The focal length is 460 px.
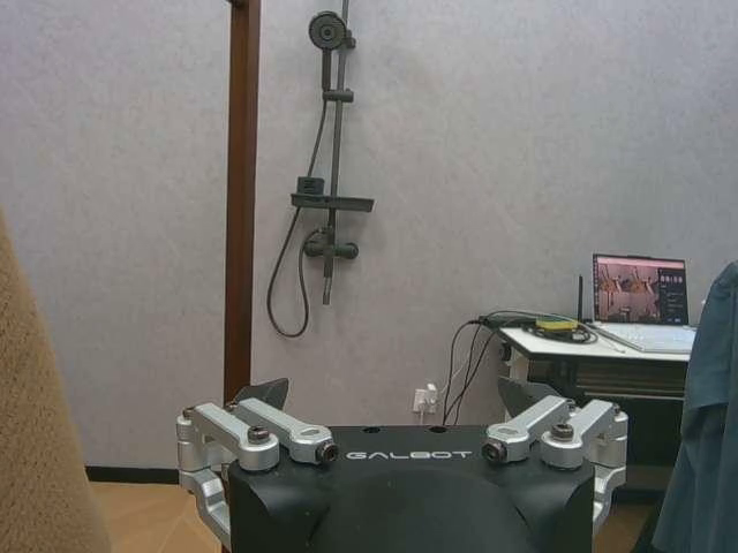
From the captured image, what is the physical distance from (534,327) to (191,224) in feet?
3.980

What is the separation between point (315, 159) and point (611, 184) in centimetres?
107.3

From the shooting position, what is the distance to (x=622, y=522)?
1.687 m

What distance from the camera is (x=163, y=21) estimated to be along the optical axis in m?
1.532

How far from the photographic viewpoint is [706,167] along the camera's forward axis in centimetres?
164.7

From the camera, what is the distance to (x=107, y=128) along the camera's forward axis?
1.570 meters

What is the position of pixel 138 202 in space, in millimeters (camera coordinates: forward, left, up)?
(1604, 818, 284)

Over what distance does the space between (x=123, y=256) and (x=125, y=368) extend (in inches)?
16.29

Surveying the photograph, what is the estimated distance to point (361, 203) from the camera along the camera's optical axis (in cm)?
151.1

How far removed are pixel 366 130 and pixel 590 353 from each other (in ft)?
3.337

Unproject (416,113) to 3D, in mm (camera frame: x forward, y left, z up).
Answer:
(1594, -163, 593)

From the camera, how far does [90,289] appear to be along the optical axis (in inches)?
64.37

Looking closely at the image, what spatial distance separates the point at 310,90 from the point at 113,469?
62.05 inches

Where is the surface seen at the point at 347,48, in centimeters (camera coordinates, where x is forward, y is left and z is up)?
(154.3, 7.7, 79.6)

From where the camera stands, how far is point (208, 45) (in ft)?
5.071

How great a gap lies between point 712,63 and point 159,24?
193.1 centimetres

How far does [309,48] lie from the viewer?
1.556 meters

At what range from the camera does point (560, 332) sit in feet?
4.448
